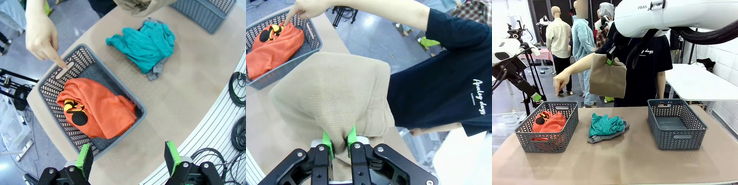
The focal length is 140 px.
* **measured depth of the surface at (x=439, y=164):** 0.565 metres
